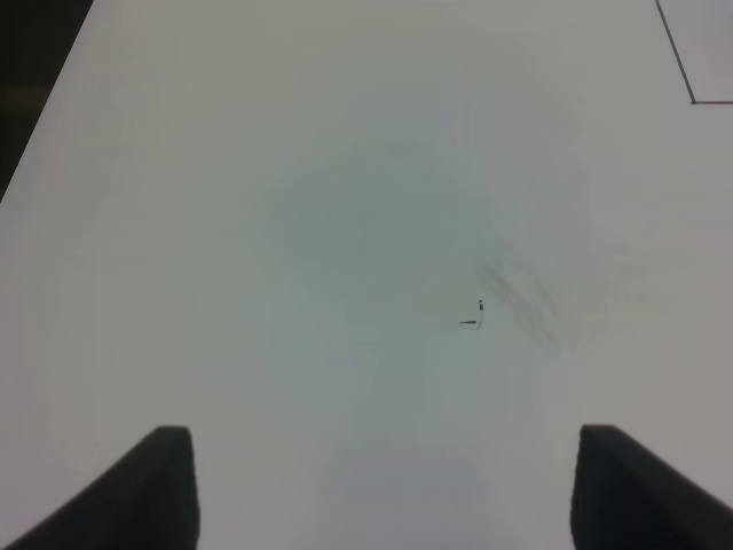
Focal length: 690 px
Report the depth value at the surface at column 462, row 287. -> From where the picture was taken, the surface at column 462, row 287 is about 415 millimetres away.
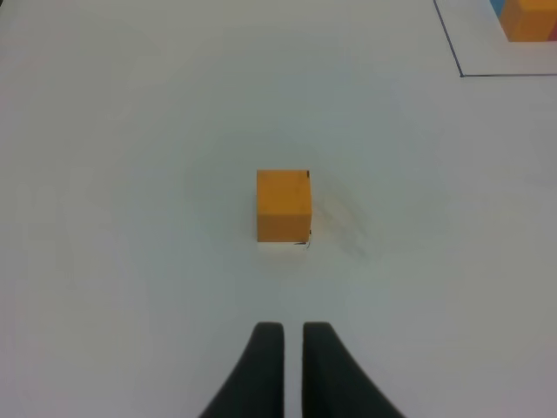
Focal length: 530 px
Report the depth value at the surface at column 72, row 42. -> From where the picture was taken, the surface at column 72, row 42 is about 525 millimetres away.
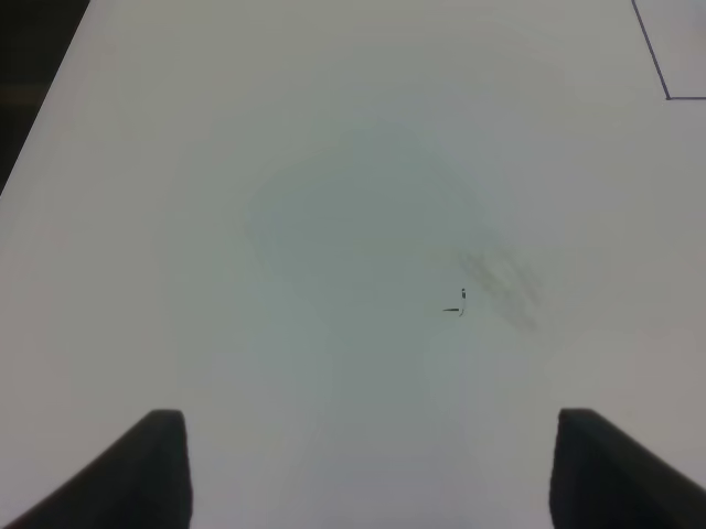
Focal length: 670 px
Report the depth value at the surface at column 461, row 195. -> From where the picture was taken, the surface at column 461, row 195 is about 453 millimetres away.
